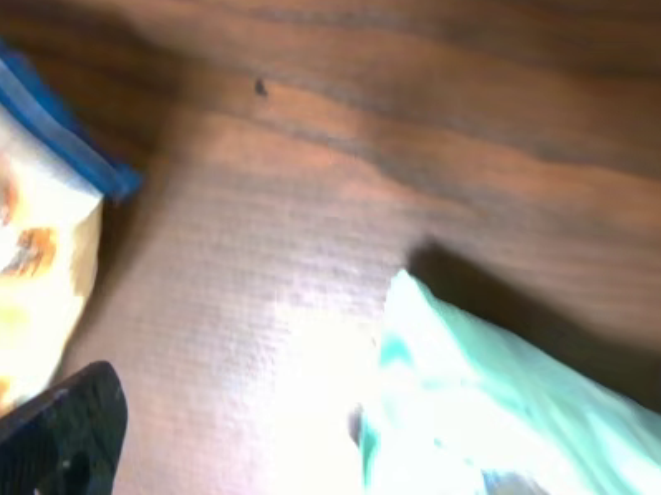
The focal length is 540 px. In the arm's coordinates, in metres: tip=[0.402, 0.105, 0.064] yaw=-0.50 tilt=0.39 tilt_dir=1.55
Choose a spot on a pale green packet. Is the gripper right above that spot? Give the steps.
Pale green packet: at (489, 421)
Where the gripper would land: (417, 297)
Offset right in the picture ~ 0.021 m
Offset up in the picture ~ -0.032 m
Picture right, in the arm's axes = (cos(yaw), sin(yaw)) = (cos(-0.50), sin(-0.50)) = (0.878, -0.479)
Picture up, in the arm's axes = (-sin(yaw), cos(yaw)) = (0.479, 0.878)
Move = offset right * picture right + offset up * picture up = 0.021 * (0.878, -0.479) + (-0.032) * (0.479, 0.878) = (0.003, -0.038) m
New position = tip + move = (0.402, 0.105) + (0.003, -0.038) = (0.405, 0.067) m
Length of the move = sqrt(0.003**2 + (-0.038)**2) = 0.038 m
Lined up (within 0.02 m)? 0.038 >= 0.02, so no
